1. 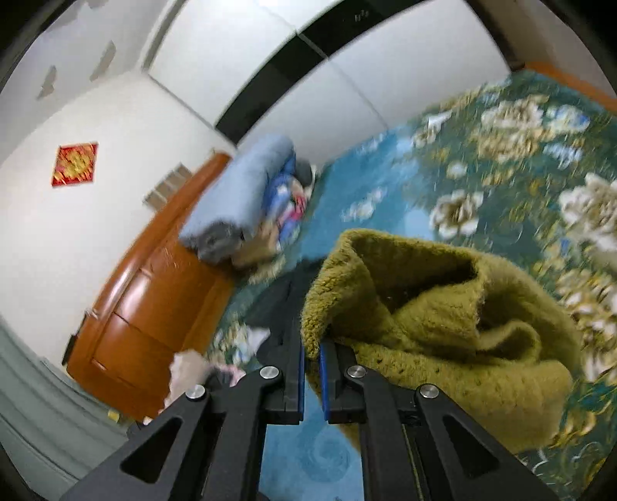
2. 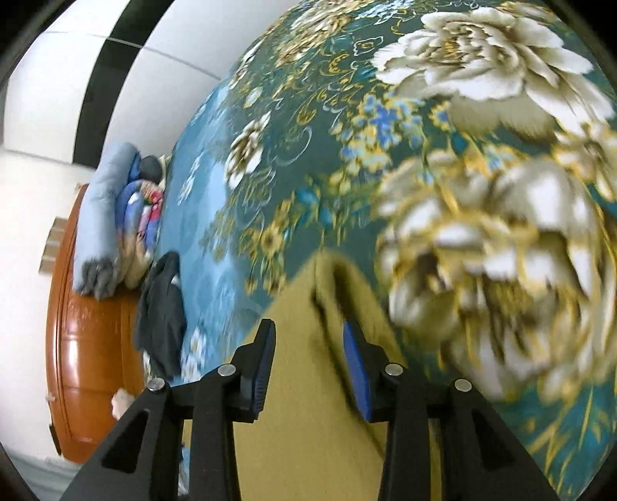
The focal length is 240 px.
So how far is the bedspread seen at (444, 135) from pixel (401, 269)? 0.120 meters
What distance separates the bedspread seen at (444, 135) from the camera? 0.152 meters
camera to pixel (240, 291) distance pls 0.330 meters
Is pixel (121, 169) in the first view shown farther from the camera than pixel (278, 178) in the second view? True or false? True
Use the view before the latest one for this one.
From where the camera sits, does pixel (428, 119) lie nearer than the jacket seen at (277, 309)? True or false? False
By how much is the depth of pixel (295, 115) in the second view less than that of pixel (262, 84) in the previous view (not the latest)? 0.982 meters
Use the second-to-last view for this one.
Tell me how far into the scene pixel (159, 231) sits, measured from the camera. 1.110 meters
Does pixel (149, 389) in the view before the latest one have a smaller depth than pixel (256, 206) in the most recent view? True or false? False
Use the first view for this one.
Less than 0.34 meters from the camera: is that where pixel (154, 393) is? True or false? False
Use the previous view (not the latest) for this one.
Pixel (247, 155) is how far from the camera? 1.084 meters
